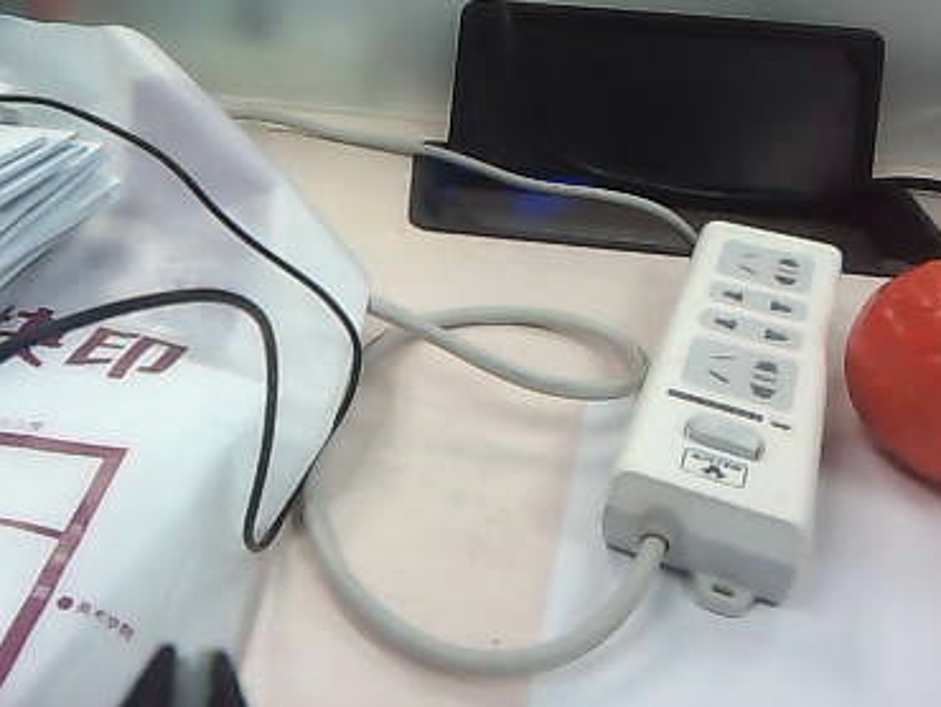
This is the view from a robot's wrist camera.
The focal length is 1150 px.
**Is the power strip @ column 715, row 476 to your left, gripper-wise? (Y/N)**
N

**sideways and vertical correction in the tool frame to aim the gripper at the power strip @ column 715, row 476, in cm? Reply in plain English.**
To center the power strip @ column 715, row 476 on the tool axis, the gripper moves 12.8 cm right and 15.5 cm down.

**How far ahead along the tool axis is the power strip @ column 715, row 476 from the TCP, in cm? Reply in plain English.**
The fingertips would come level with the power strip @ column 715, row 476 after a forward move of 19.6 cm.

